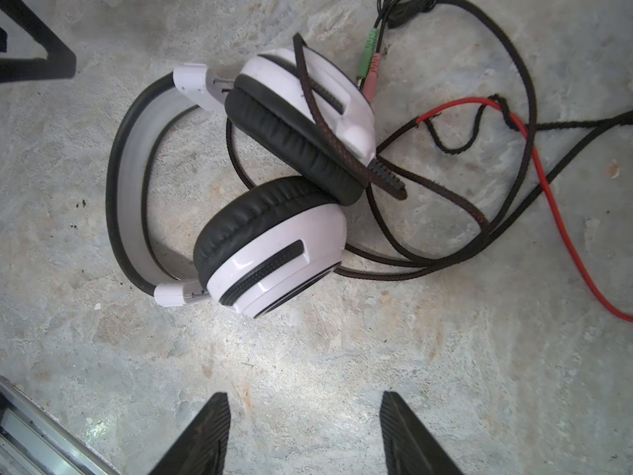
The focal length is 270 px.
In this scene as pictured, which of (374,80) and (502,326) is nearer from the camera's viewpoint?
(502,326)

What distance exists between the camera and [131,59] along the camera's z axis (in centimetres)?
27.3

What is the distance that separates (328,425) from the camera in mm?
213

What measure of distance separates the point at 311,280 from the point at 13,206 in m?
0.375

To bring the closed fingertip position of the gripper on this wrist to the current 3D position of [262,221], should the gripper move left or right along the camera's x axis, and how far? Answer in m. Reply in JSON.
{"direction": "left", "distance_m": 0.023}

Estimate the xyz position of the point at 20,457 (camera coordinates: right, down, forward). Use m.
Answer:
(-0.329, 0.228, 0.263)

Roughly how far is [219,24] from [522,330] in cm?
34.9

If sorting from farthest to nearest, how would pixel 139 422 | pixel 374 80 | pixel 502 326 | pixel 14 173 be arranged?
pixel 14 173 > pixel 139 422 > pixel 374 80 > pixel 502 326

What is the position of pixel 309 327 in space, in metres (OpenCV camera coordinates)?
(-0.006, 0.072, 0.221)

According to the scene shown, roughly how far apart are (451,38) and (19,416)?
54.7cm

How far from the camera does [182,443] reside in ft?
0.216

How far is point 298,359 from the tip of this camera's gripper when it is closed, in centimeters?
13.7

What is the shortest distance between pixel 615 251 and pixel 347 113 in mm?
201

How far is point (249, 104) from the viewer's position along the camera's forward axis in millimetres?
148

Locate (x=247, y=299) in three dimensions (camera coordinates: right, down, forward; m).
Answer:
(-0.038, 0.032, 0.142)

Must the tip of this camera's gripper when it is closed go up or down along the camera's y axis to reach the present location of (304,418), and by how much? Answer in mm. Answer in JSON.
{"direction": "down", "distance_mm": 87}

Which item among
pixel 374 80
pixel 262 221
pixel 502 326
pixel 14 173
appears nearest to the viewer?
pixel 262 221

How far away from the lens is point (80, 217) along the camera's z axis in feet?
0.893

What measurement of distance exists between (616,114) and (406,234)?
0.499 ft

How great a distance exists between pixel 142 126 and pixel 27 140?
0.587 feet

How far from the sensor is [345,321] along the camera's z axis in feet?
0.711

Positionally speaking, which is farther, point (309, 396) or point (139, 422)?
point (139, 422)

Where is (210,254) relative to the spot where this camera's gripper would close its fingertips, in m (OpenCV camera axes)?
(-0.052, -0.048, 0.052)

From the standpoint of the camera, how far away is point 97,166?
0.272 m

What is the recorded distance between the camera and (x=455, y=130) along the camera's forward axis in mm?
213

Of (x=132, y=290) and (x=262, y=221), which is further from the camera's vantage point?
(x=132, y=290)

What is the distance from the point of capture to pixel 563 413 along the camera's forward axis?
187mm
